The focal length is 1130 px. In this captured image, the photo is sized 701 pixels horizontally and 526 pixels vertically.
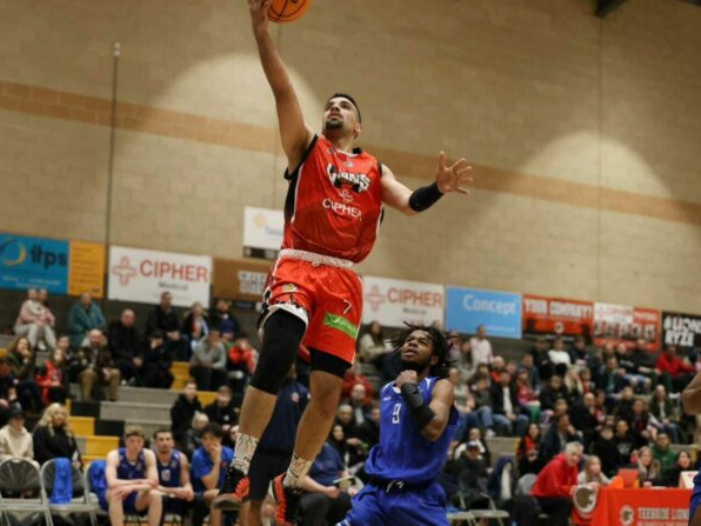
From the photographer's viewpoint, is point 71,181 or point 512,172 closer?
point 71,181

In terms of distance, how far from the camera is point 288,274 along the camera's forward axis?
6281 millimetres

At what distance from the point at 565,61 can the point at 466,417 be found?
1072 cm

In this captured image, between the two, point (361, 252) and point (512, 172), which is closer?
point (361, 252)

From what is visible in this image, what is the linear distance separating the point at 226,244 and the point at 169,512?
8.49 meters

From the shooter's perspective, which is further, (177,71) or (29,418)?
(177,71)

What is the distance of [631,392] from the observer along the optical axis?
21.7m

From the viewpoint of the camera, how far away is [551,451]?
1795 centimetres

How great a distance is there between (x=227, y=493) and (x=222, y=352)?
13.4m

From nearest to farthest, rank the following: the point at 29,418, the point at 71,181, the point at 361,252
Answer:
the point at 361,252 < the point at 29,418 < the point at 71,181

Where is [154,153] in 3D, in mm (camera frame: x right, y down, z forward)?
(-3636, -2031, 20926)

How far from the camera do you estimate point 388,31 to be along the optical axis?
78.1 feet

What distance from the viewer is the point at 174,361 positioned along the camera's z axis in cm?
1964

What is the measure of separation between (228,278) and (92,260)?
2719 mm

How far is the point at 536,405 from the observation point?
69.2ft

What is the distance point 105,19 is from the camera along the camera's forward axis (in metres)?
20.6

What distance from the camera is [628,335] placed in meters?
26.0

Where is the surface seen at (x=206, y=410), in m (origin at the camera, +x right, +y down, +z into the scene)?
(-2.13, 2.18, 16.68)

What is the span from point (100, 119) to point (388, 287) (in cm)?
662

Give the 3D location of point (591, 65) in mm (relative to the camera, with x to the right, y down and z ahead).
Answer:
(5652, -4643, 26385)

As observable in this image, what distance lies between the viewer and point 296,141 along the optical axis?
21.1 ft

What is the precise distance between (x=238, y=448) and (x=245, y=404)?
24 centimetres

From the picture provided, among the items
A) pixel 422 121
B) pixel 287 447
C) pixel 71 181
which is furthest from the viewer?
pixel 422 121
